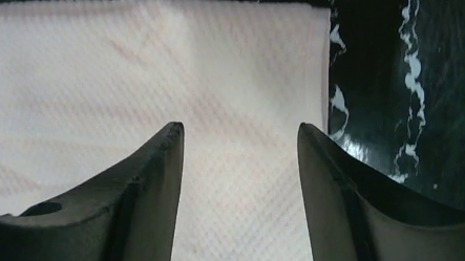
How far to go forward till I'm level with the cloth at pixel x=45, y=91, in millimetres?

Around 74 mm.

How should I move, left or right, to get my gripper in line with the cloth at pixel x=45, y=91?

Left.

